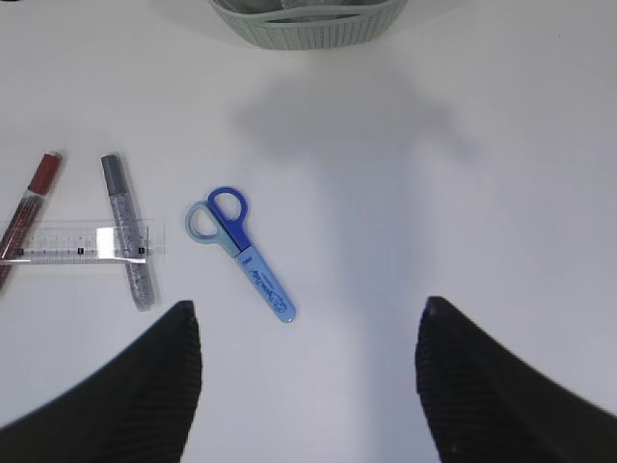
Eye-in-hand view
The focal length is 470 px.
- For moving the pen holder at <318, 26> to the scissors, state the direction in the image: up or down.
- down
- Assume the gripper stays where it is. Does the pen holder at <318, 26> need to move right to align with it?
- nope
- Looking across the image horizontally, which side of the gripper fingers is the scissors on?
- left
